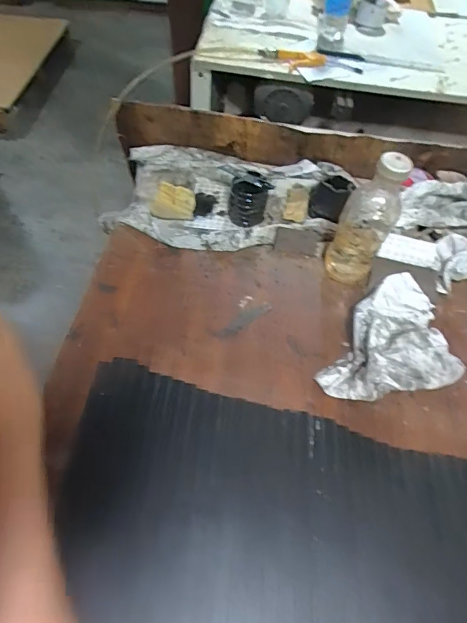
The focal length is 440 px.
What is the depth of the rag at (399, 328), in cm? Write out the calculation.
Endpoints: (314, 381), (433, 318)
Physical size ≈ 18.9 cm
Apparent size = √((433 - 314)² + (381 - 318)²) = 135 px
Distance from the camera = focal length × physical size / apparent size = 440 × 18.9 / 135 = 61.6 cm
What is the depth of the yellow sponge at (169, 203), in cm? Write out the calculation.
Endpoints: (150, 203), (195, 203)
Physical size ≈ 8.1 cm
Apparent size = 195 - 150 = 45 px
Distance from the camera = focal length × physical size / apparent size = 440 × 8.1 / 45 = 79.2 cm
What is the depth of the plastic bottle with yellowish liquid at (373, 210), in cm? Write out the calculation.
Endpoints: (401, 153), (336, 281)
Physical size ≈ 20.4 cm
Apparent size = √((401 - 336)² + (281 - 153)²) = 144 px
Distance from the camera = focal length × physical size / apparent size = 440 × 20.4 / 144 = 62.3 cm
